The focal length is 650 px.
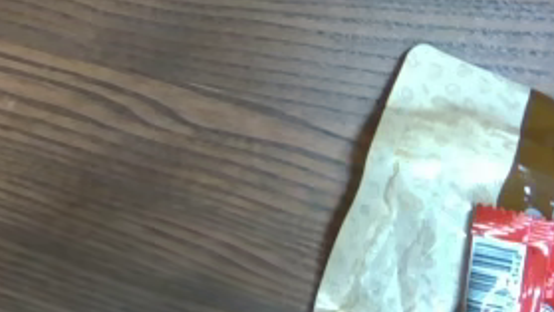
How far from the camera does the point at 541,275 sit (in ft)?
0.711

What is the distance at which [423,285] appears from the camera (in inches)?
8.99

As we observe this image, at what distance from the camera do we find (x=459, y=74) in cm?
24.6

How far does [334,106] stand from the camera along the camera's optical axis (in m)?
0.249

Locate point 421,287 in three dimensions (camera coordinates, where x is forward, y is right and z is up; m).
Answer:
(0.229, 0.048, -0.045)

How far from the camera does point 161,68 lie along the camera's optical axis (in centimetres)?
24.7

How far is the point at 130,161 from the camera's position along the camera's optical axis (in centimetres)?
24.8

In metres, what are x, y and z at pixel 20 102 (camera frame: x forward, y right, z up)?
(0.247, -0.102, 0.022)

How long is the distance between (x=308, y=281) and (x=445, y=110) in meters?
0.079

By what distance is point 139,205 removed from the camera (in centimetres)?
24.8

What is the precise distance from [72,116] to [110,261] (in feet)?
0.196

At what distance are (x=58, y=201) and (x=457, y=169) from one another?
0.148 metres

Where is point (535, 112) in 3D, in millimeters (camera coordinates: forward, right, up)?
(241, 86, 14)

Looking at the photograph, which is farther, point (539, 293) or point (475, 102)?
point (475, 102)

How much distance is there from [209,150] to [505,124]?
0.104 meters

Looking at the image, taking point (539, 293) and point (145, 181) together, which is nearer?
point (539, 293)

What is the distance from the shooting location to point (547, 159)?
0.233 meters

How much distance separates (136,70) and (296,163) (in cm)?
7.1

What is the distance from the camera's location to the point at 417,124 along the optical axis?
23.7 cm

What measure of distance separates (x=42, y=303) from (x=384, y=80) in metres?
0.159
